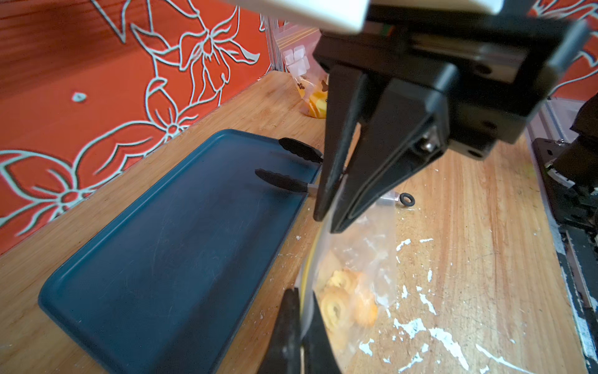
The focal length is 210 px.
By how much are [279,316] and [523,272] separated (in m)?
0.33

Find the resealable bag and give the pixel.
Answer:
[365,246]

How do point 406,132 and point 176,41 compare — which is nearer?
point 406,132

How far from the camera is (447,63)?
0.09 meters

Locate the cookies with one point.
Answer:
(337, 310)

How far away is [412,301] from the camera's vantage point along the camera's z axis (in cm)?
24.2

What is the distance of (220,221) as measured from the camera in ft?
1.07

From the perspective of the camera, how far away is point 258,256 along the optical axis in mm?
285

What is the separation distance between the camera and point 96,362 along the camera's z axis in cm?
22.1

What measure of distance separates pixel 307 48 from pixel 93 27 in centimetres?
39.6

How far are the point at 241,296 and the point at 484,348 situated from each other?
0.26 meters

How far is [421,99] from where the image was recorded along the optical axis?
0.301 feet

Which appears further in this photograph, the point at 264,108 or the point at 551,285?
the point at 264,108

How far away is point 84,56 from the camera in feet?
1.20

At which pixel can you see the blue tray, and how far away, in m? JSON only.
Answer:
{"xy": [162, 242], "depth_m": 0.309}

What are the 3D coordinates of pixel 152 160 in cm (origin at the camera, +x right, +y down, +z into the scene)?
(-32.3, -4.0, 45.1)

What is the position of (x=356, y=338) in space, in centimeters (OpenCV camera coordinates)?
(5.6, 15.4, 21.8)

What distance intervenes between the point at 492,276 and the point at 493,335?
0.06 metres

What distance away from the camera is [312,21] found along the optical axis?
0.07m

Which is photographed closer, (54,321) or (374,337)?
(374,337)
